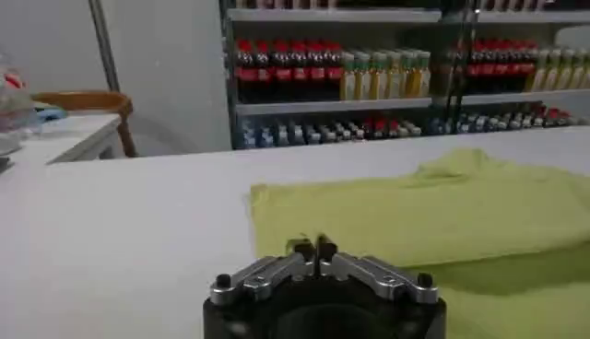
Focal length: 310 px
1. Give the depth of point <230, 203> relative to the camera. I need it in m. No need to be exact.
0.4 meters
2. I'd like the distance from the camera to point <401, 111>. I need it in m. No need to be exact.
1.6 meters
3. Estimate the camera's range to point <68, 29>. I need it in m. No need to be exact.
1.5 meters
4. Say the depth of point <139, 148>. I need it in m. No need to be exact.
1.8 meters
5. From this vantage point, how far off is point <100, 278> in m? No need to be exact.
0.3 meters
